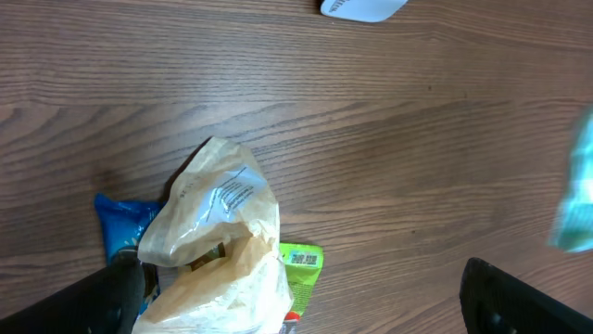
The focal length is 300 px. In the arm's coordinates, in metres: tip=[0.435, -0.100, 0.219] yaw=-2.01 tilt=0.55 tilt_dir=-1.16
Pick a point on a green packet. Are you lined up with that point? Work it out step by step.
Green packet: at (301, 255)
Where the gripper would land: (222, 200)
Error right in the image ≈ 0.093 m
Error up in the image ≈ -0.074 m
Image right, in the arm's axes = (cos(yaw), sin(yaw)) = (cos(-2.01), sin(-2.01)) = (-0.425, -0.905)
Image up, in the arm's axes = (-sin(yaw), cos(yaw)) = (0.905, -0.425)
Move = error right × image right + error up × image up = 0.093 × (-0.425, -0.905) + (-0.074) × (0.905, -0.425) = (-0.106, -0.053) m
New position = tip + move = (0.435, -0.100) + (-0.106, -0.053) = (0.329, -0.153) m
Distance to move = √((-0.106)² + (-0.053)²) = 0.119 m
Lined up (within 0.02 m)? 0.119 ≥ 0.02, so no
